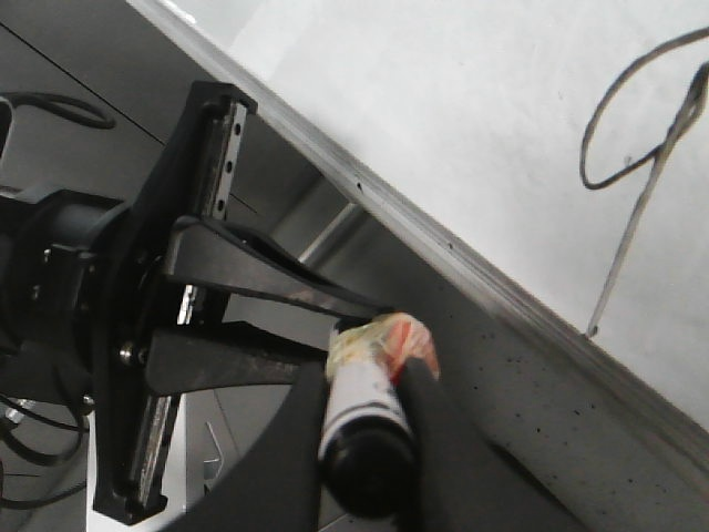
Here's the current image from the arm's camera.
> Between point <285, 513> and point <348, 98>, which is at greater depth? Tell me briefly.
The more distant is point <348, 98>.
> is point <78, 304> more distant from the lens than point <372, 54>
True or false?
false
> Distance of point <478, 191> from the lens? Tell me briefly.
About 8.4 inches from the camera.
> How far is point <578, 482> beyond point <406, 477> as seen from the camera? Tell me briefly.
Around 31.2 inches, I think.
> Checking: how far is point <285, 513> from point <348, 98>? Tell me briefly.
Roughly 8.8 inches.
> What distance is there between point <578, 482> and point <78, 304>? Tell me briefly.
About 34.9 inches.
